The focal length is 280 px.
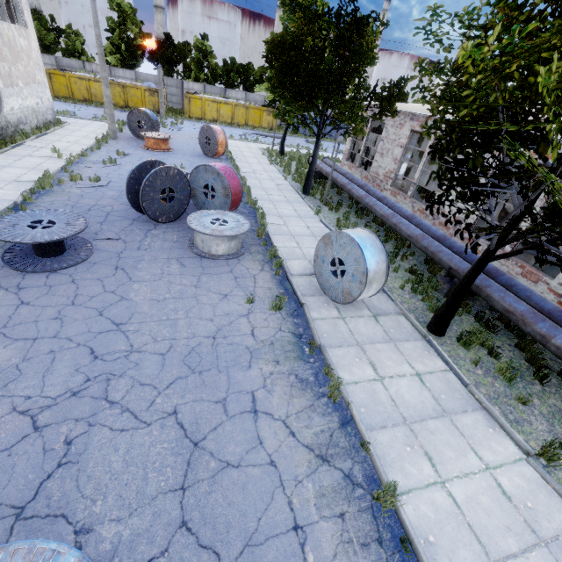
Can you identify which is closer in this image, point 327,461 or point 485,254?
point 327,461

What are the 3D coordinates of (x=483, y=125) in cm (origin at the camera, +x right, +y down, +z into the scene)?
(344, -265, 478)

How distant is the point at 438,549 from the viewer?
12.9 feet

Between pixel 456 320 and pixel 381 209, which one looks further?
pixel 381 209

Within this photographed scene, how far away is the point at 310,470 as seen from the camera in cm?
448

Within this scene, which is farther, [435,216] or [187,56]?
[187,56]

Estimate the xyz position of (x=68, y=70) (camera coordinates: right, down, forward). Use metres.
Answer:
(-25.20, -24.89, 33.25)

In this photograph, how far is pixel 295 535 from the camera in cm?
379

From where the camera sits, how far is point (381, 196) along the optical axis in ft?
47.2

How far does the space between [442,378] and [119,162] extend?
60.4 ft

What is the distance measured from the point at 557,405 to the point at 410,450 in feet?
14.0

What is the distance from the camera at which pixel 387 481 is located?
4.39 m

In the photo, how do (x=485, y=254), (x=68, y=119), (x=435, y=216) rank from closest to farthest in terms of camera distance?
(x=485, y=254) < (x=435, y=216) < (x=68, y=119)

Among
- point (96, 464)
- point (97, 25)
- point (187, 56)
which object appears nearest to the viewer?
point (96, 464)

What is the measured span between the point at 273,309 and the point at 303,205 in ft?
29.9

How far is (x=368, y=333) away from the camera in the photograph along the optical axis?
7410mm

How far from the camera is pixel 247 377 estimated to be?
5699 millimetres

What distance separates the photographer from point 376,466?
15.1 ft

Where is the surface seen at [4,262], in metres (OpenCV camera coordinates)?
(-7.16, -0.49, 7.28)

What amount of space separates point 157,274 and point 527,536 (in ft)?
29.8

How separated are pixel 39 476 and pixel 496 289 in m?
10.6

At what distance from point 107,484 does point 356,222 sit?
12.5 meters

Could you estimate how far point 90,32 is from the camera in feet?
177
